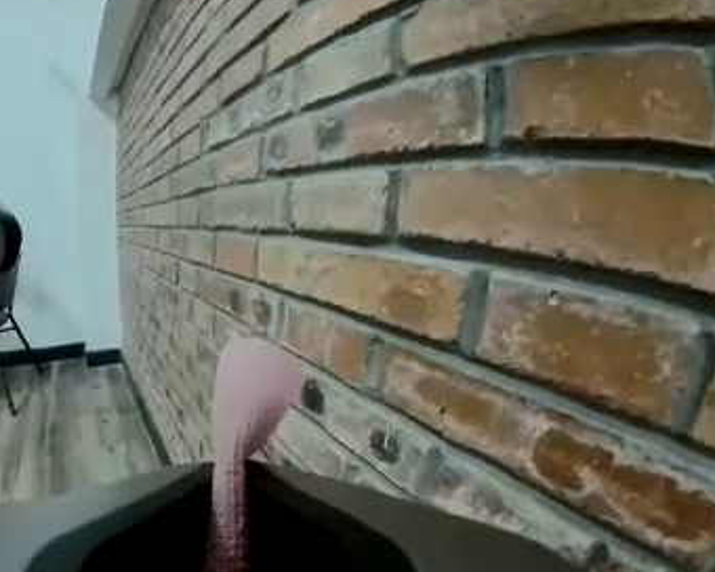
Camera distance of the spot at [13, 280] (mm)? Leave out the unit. 837
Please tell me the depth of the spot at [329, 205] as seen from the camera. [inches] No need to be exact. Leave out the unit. 11
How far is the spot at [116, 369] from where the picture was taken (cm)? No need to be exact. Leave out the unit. 129
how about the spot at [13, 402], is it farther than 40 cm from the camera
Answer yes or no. yes
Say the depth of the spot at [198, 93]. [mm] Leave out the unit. 448
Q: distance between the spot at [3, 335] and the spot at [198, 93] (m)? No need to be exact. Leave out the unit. 1.72
